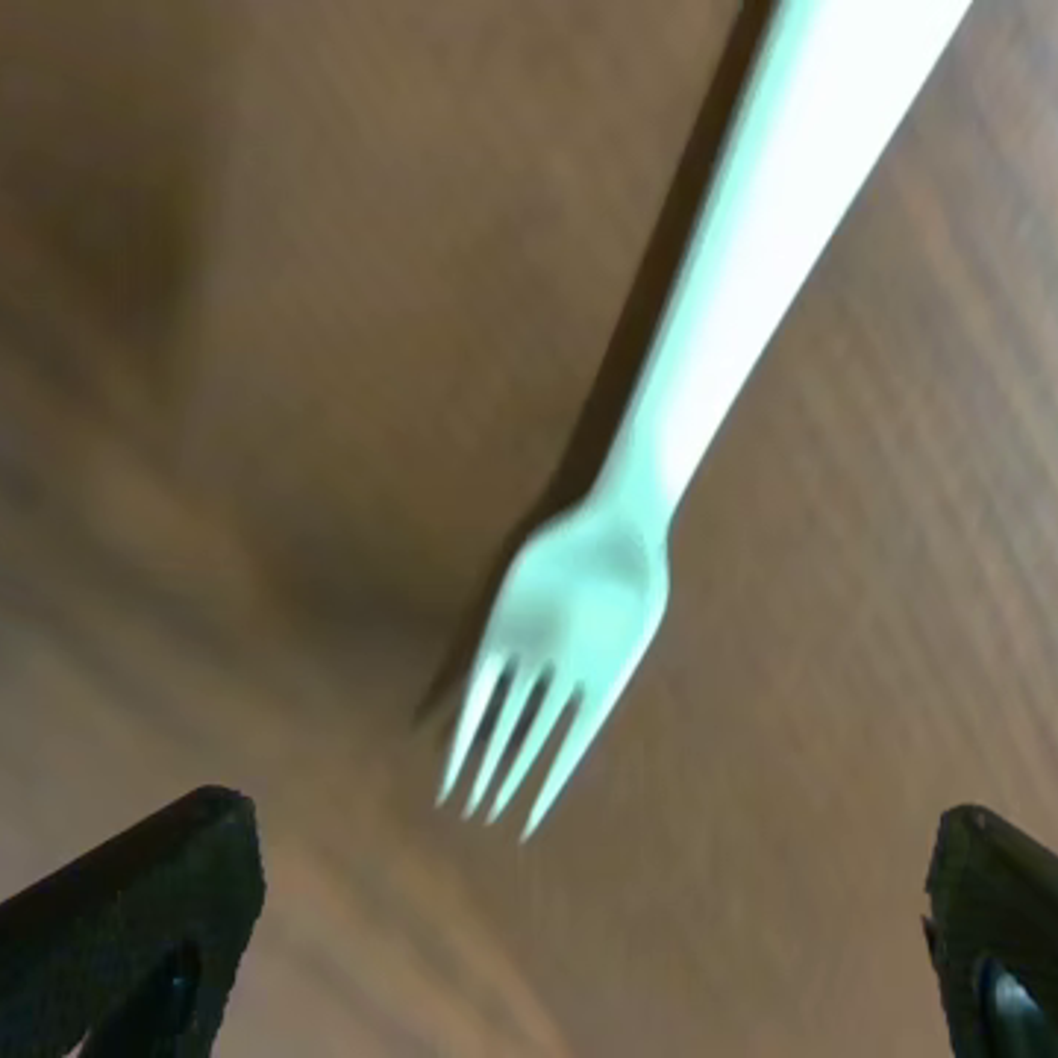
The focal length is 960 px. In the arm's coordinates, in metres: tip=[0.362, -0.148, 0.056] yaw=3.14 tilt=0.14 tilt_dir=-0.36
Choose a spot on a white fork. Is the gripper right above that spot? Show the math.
White fork: pixel (847, 48)
Spot straight below the gripper: (643, 591)
Gap right in the picture ~ 0.025 m
Gap up in the picture ~ 0.080 m
Picture right, in the arm's axes = (cos(yaw), sin(yaw)) = (cos(3.14), sin(3.14)) = (-1.000, 0.002)
Picture up, in the arm's axes = (-sin(yaw), cos(yaw)) = (-0.002, -1.000)
Move = gap right * picture right + gap up * picture up = 0.025 * (-1.000, 0.002) + 0.080 * (-0.002, -1.000) = (-0.025, -0.080) m
Target = tip + move = (0.362, -0.148) + (-0.025, -0.080) = (0.337, -0.228) m
Distance to move = sqrt((-0.025)**2 + (-0.080)**2) = 0.084 m
Lined up (within 0.02 m)? 0.084 >= 0.02, so no
